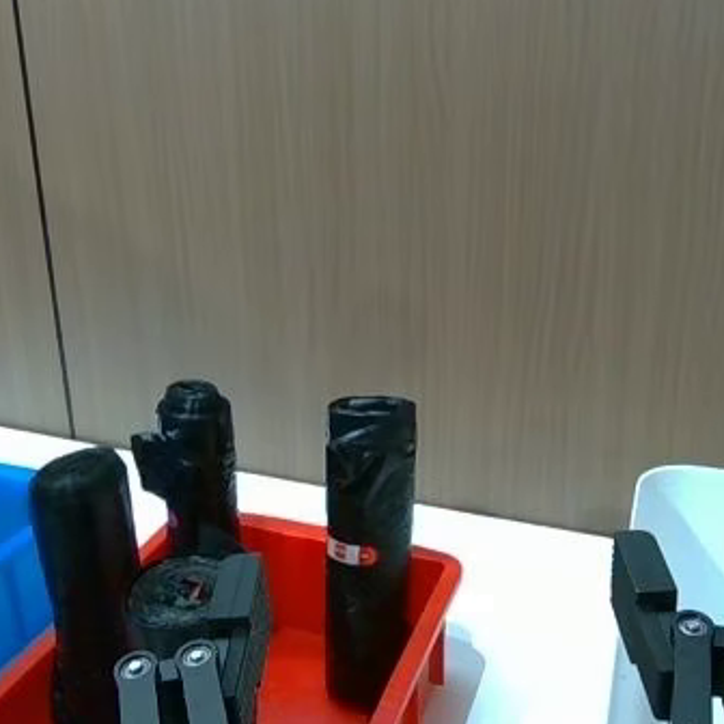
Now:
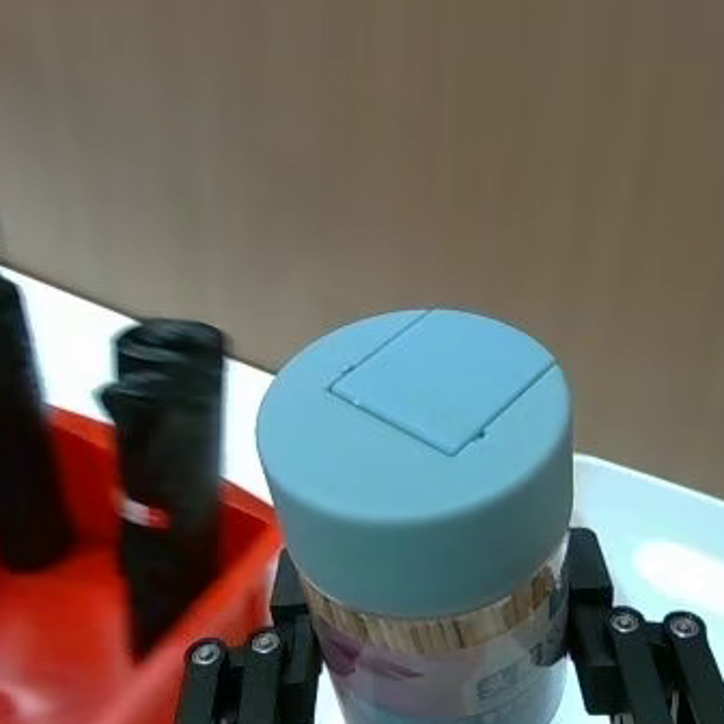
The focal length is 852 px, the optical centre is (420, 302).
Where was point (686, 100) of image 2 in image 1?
[695, 202]
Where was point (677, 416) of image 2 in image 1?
[722, 453]
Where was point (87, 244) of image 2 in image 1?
hidden
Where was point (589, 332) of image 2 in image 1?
[641, 396]
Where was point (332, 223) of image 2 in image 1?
[413, 344]
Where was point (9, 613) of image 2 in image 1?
hidden
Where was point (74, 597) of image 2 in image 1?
[264, 676]
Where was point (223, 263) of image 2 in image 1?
[308, 399]
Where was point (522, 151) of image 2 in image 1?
[574, 259]
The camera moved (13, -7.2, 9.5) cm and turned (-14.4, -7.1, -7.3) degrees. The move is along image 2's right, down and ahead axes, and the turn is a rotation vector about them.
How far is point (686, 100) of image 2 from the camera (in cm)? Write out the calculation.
In image 1: (695, 202)
Lens distortion: small
Corrected for the turn = (695, 202) rotated by (14.4, 7.1, 7.3) degrees = (865, 11)
Shift in x = 865 - 686 = 179 px
Pixels from centre = 865 - 420 = 445 px
Depth = (focal length * move right - pixels from centre * move ahead) / shift = (852 * 13 - 445 * 9.5) / 179 = (11076 - 4227.5) / 179 = 6848.5 / 179 = 38.3 cm
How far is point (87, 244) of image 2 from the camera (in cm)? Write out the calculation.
In image 1: hidden, so can't triangulate
Depth ~ 62.7 cm
